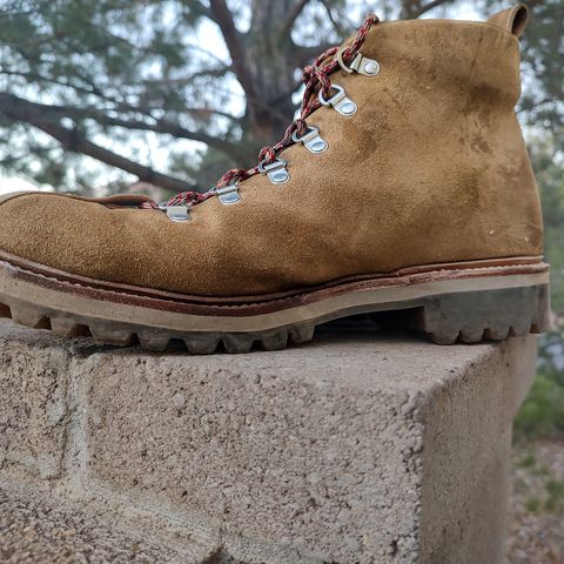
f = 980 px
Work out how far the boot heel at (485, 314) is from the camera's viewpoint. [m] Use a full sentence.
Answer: Relative to the camera, the boot heel at (485, 314) sits at a depth of 0.537 m.
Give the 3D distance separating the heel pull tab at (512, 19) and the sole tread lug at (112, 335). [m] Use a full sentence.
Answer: The sole tread lug at (112, 335) lies at a distance from the heel pull tab at (512, 19) of about 0.287 m.
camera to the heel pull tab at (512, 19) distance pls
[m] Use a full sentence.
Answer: The heel pull tab at (512, 19) appears at a camera distance of 0.557 m.
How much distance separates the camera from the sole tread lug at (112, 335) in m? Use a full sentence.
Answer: Judging by eye, the sole tread lug at (112, 335) is 0.478 m from the camera.
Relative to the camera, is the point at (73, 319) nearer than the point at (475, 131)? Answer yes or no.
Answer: yes
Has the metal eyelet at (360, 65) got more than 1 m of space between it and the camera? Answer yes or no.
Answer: no
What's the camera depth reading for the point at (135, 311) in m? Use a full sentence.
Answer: From the viewpoint of this photo, the point at (135, 311) is 0.480 m away.
